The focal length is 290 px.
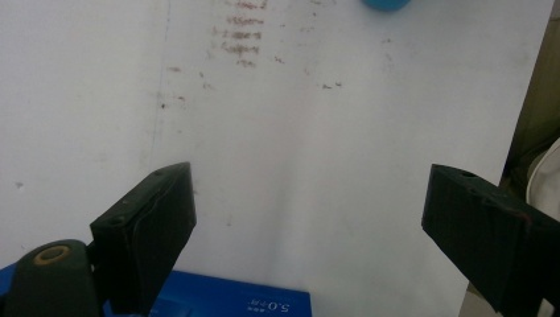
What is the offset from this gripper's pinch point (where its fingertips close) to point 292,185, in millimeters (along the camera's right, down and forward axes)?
(1, 15, 132)

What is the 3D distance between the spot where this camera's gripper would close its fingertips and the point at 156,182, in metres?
0.055

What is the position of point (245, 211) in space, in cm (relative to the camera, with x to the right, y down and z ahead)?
(-3.1, 4.6, 25.0)

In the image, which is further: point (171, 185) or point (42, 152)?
point (42, 152)

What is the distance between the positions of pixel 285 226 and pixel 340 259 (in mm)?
57

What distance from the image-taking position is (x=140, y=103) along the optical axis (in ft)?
0.787

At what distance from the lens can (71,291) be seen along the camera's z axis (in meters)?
0.051

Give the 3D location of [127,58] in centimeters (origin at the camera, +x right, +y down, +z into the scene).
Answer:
(-12.6, -8.3, 23.6)

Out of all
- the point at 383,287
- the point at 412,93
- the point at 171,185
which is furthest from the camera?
the point at 383,287

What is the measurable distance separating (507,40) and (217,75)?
23.7 centimetres

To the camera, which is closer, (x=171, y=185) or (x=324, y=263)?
(x=171, y=185)

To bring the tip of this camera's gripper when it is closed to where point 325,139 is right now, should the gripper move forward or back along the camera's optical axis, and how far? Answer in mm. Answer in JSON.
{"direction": "forward", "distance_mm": 127}

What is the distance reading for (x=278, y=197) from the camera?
248mm

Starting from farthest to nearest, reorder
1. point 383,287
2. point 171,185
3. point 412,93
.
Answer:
point 383,287 > point 412,93 > point 171,185

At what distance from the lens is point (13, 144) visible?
0.810 ft

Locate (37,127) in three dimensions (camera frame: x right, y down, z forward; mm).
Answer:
(-209, -27, 244)

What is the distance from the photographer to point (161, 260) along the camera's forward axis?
0.246ft

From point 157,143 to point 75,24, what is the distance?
4.57 inches

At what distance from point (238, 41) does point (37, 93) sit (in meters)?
0.176

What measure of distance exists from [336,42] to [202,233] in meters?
0.197

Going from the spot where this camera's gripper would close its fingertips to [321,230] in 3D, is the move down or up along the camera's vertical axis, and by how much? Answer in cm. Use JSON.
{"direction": "down", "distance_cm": 5.5}

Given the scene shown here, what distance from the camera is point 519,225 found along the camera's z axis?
6.0cm

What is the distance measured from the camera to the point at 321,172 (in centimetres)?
24.4

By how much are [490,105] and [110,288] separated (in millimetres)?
283

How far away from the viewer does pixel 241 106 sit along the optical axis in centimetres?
23.8

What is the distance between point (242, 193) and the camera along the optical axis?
0.813 ft

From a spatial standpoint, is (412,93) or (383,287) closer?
(412,93)
